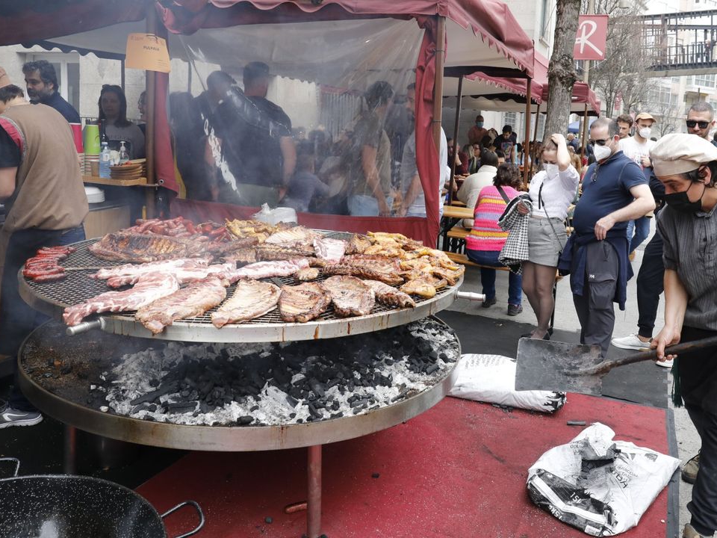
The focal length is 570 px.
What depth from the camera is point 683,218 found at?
3.06m

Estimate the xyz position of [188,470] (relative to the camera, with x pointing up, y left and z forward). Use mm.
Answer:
(-1254, 1052, 3660)

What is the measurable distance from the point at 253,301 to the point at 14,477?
1191mm

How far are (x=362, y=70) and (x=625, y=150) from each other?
195 inches

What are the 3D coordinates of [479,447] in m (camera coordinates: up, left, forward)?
(-1.26, -0.86, 4.00)

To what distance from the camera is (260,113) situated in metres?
6.76

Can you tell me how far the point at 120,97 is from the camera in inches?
294

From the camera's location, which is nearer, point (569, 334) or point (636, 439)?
point (636, 439)

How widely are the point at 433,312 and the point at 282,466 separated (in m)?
1.43

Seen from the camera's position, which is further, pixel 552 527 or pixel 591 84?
pixel 591 84

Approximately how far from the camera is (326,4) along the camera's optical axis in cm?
539

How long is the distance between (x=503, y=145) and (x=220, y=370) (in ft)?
52.4

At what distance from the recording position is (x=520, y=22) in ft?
74.6

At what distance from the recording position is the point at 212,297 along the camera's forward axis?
2.95 metres

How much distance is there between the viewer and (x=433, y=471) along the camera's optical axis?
3.69 metres

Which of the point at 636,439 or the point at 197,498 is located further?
the point at 636,439

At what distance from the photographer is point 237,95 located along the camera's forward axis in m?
6.83

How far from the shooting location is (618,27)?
25489 mm

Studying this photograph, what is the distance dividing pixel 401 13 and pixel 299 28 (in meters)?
2.05

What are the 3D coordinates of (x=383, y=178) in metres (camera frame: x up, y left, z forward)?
(1.05, -0.30, 6.69)

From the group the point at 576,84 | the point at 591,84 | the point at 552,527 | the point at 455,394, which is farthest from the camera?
the point at 591,84

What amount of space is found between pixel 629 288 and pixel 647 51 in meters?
31.0

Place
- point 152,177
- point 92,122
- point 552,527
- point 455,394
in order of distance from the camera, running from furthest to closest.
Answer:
point 92,122, point 152,177, point 455,394, point 552,527
